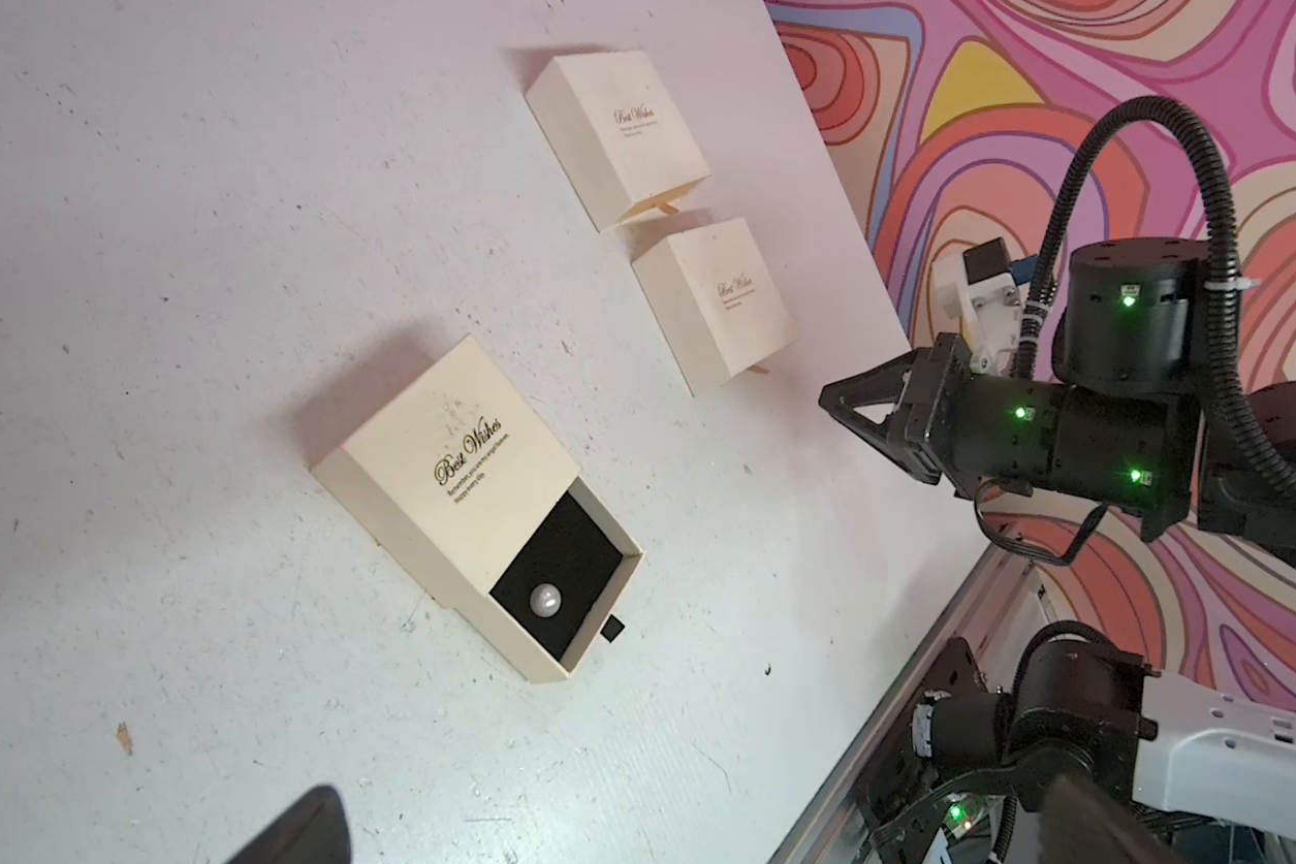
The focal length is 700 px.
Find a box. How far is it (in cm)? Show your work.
Location: (450, 474)
Endpoints: (390, 402), (595, 638)
Span in the image = √((595 − 390)² + (638 − 402)²) = 313 px
Actual span ≈ 13.2 cm
Depth = focal length × actual span / span in the image = 700 × 13.2 / 313 = 29.5 cm
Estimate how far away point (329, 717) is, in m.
0.26
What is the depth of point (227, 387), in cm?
26.9
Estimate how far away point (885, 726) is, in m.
0.49
